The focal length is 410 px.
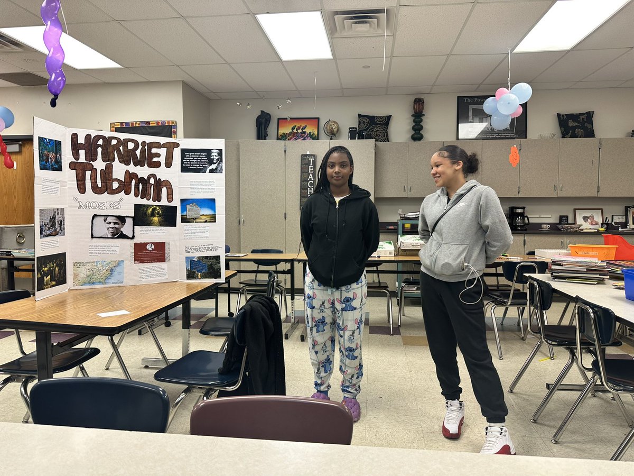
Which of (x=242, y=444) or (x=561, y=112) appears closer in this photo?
(x=242, y=444)

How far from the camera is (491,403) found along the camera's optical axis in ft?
6.66

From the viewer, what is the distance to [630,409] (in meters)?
2.67

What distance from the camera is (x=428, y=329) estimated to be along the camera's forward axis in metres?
2.29

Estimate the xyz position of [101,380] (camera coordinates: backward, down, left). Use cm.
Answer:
(-108, 38, 57)

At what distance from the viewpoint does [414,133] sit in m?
6.62

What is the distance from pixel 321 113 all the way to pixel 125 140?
15.1 ft

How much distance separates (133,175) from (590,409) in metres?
3.39

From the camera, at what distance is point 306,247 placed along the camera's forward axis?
2.57m

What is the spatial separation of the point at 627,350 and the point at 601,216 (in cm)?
334

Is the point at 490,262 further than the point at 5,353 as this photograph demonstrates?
No

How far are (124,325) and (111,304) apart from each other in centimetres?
45

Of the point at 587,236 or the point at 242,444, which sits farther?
the point at 587,236

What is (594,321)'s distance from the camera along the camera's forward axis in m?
1.95

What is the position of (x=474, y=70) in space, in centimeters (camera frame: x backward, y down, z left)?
(-554, -226, -212)

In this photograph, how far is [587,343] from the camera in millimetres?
2445

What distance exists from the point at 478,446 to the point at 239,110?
6.33 meters

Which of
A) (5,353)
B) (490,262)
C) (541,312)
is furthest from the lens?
(5,353)

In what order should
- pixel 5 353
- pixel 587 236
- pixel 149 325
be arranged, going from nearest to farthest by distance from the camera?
pixel 149 325
pixel 5 353
pixel 587 236

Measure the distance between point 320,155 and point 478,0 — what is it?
3.30 m

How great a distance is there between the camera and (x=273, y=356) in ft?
6.60

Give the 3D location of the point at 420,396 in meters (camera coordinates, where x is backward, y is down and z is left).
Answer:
(-2.84, 1.10, -0.72)

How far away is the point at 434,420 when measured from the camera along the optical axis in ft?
8.22
